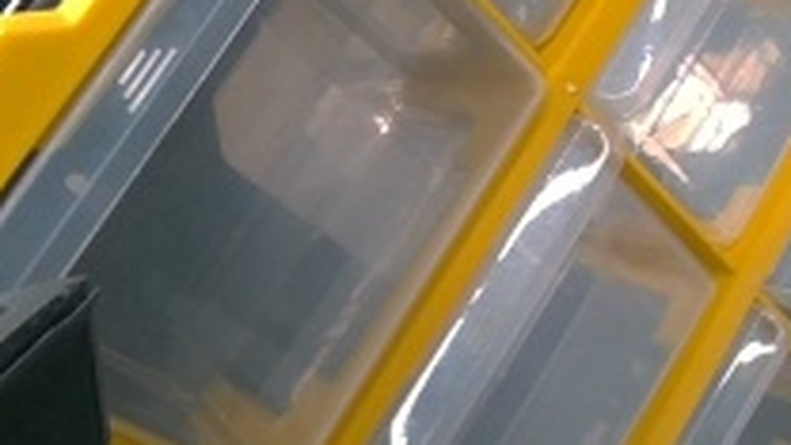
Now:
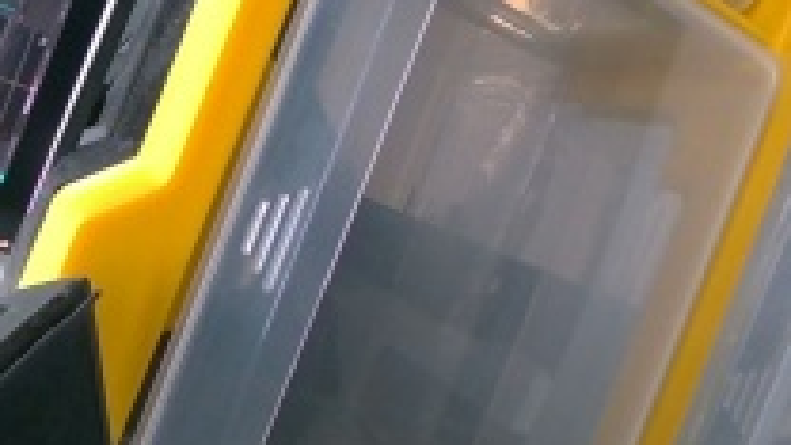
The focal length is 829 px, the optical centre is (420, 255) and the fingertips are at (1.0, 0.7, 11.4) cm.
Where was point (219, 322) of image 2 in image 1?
[89, 129]
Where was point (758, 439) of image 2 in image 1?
[475, 405]
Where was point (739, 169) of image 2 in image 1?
[506, 158]
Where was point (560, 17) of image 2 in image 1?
[413, 38]
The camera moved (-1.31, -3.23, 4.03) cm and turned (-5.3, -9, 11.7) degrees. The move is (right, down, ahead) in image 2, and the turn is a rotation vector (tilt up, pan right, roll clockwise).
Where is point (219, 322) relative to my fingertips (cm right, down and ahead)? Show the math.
Same point in image 1: (89, 129)
Lens distortion: small
Without the rotation = (89, 129) rotated by (5.3, 9, -11.7) degrees = (203, 113)
Shift in y = 113 − 322 = -209 px
Pixels from centre = 113 − 255 = -142 px
Depth = (focal length × move down − pixels from centre × move ahead) ÷ shift = (829 × (-3.23) − (-142) × 4.03) ÷ (-209) = (-2677.67 − (-572.26)) ÷ (-209) = -2105.41 ÷ (-209) = 10.1 cm
Right of the camera = (x − centre x) × depth ÷ focal length = (219 − 420) × 10.1 ÷ 829 = -2.4 cm
Down from the camera = (y − centre y) × depth ÷ focal length = (322 − 255) × 10.1 ÷ 829 = 0.8 cm
From the fingertips = (right, down, depth) − fingertips = (-2.4, 0.8, 10.1) − (1.0, 0.7, 11.4) = (-3.4, 0.1, -1.3) cm
Between the fingers? maybe
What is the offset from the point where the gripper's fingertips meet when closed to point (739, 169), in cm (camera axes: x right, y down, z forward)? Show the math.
Same point in image 1: (506, 158)
Lens distortion: small
Without the rotation = (506, 158) rotated by (5.3, 9, -11.7) degrees = (612, 46)
Shift in x = 612 − 739 = -127 px
Pixels from centre = 612 − 420 = 192 px
Depth = (focal length × move right − pixels from centre × move ahead) ÷ shift = (829 × (-1.31) − 192 × 4.03) ÷ (-127) = (-1085.99 − 773.76) ÷ (-127) = -1859.75 ÷ (-127) = 14.6 cm
Right of the camera = (x − centre x) × depth ÷ focal length = (739 − 420) × 14.6 ÷ 829 = 5.6 cm
Down from the camera = (y − centre y) × depth ÷ focal length = (169 − 255) × 14.6 ÷ 829 = -1.5 cm
From the fingertips = (right, down, depth) − fingertips = (5.6, -1.5, 14.6) − (1.0, 0.7, 11.4) = (4.6, -2.2, 3.2) cm
Between the fingers? no
